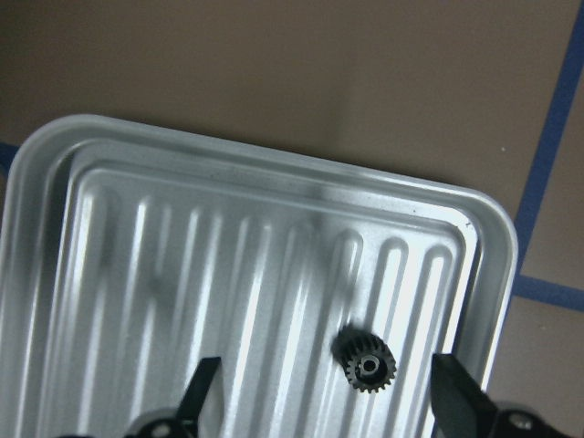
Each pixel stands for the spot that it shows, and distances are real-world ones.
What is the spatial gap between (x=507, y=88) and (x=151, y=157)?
154 millimetres

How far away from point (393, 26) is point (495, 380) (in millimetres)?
167

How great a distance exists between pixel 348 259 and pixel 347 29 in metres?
0.095

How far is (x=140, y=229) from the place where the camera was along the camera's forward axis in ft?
0.560

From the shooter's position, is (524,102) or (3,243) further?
(524,102)

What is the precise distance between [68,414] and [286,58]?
17.2 cm

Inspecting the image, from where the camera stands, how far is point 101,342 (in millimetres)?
174

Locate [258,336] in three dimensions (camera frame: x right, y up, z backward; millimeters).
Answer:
(-15, -50, -181)

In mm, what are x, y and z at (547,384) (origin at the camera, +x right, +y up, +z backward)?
(122, -80, -203)

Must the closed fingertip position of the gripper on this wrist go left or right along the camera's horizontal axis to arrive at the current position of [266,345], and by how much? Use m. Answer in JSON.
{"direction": "left", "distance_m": 0.023}

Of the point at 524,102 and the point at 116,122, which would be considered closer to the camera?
the point at 116,122

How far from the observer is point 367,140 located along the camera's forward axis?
0.591 ft

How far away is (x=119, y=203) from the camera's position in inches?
6.63

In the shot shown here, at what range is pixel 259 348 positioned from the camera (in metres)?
0.182

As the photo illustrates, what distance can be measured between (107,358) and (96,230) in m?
0.053

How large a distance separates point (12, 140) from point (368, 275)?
0.500ft

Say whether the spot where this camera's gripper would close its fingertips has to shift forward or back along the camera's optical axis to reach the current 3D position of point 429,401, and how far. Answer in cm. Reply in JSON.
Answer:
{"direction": "back", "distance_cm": 2.3}

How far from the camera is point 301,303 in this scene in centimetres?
18.2

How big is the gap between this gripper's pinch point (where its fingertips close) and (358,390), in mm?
39

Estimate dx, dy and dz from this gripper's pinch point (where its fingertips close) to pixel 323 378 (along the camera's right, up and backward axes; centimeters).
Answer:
(0.1, -1.3, -2.7)

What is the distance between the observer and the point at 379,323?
187mm

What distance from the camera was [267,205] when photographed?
0.577 ft

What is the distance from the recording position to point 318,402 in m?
0.188

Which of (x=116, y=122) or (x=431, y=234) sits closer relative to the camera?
(x=116, y=122)

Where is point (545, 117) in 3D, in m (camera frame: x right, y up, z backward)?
(0.112, 0.045, -0.188)
